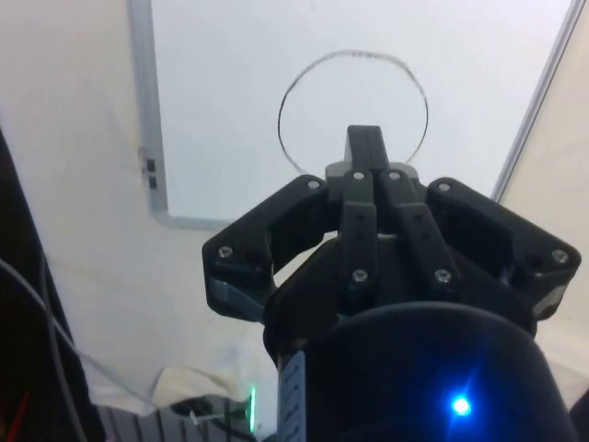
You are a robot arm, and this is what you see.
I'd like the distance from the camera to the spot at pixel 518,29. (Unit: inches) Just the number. 19.8
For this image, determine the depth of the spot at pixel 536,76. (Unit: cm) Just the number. 53.4
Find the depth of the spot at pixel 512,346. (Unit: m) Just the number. 0.113
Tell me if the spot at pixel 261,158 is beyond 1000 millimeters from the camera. No.
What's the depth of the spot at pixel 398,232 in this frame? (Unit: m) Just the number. 0.152
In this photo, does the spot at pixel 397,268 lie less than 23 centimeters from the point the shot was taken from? Yes.
